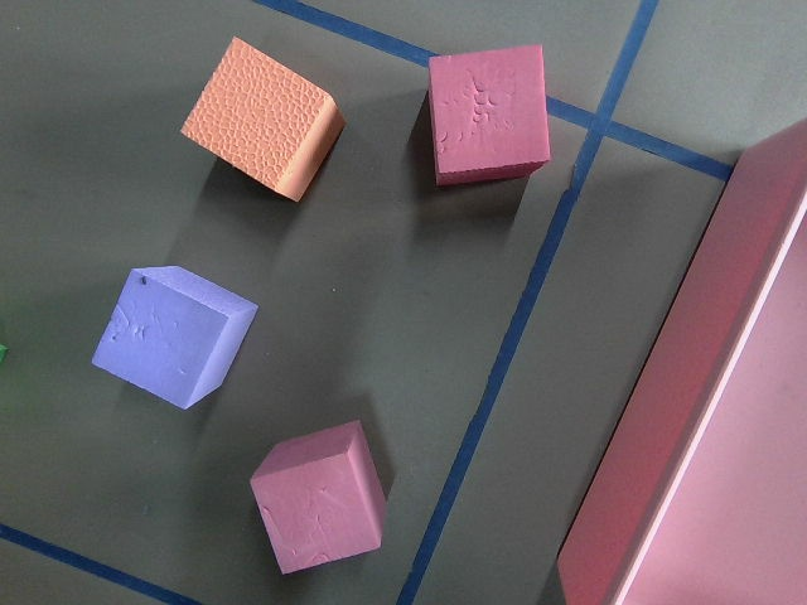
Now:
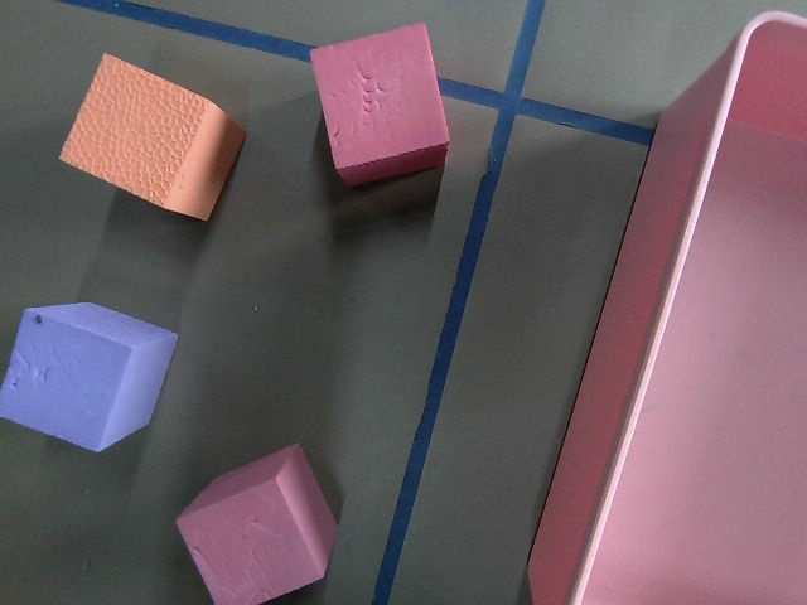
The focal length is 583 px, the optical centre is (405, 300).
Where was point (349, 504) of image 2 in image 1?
[399, 482]
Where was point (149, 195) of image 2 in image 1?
[261, 177]
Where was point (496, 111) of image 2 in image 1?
[585, 131]
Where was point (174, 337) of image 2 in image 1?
[255, 308]
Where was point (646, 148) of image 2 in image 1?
[722, 183]
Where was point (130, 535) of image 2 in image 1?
[191, 486]
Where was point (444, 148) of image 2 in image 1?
[541, 164]
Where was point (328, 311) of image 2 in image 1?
[402, 301]
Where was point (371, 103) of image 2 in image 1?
[480, 115]
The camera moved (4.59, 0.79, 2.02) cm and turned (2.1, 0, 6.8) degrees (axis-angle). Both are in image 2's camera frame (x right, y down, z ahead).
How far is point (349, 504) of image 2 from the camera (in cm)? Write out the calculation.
Match in image 1: (399, 482)
Lens distortion: small
Corrected for the turn = (399, 482) rotated by (-2.1, 0, -6.8) degrees = (422, 505)
Shift in x = 422 − 349 = 73 px
Pixels from centre = 422 − 405 = 17 px
Depth = (focal length × move right − pixels from centre × move ahead) ÷ shift = (583 × 4.59 − 17 × 2.02) ÷ 73 = (2675.97 − 34.34) ÷ 73 = 2641.63 ÷ 73 = 36.2 cm
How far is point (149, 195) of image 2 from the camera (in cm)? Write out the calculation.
Match in image 1: (261, 177)
Lens distortion: small
Corrected for the turn = (261, 177) rotated by (-2.1, 0, -6.8) degrees = (250, 217)
Shift in x = 250 − 149 = 101 px
Pixels from centre = 250 − 405 = -155 px
Depth = (focal length × move right − pixels from centre × move ahead) ÷ shift = (583 × 4.59 − (-155) × 2.02) ÷ 101 = (2675.97 − (-313.1)) ÷ 101 = 2989.07 ÷ 101 = 29.6 cm
